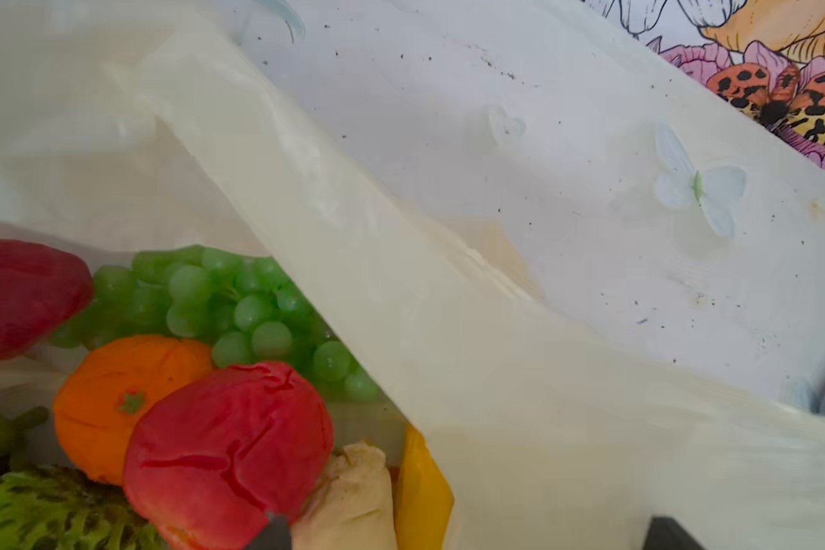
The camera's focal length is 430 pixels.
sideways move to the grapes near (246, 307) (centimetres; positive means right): -11
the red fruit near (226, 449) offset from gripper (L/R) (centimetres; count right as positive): -8
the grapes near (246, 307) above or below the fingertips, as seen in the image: above
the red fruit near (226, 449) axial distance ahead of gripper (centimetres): 5
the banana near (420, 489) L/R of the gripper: left
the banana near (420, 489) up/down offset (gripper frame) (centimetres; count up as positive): -10
